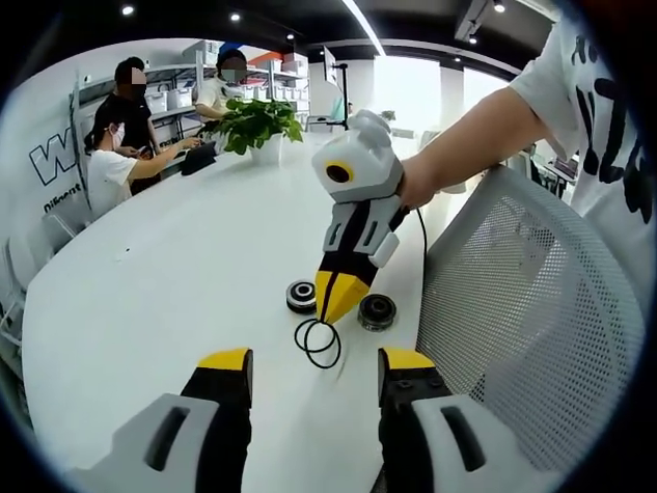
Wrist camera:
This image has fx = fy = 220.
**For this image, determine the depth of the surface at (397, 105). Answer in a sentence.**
Along the camera's viewing axis, the surface at (397, 105) is 389.2cm out.

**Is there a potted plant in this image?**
Yes

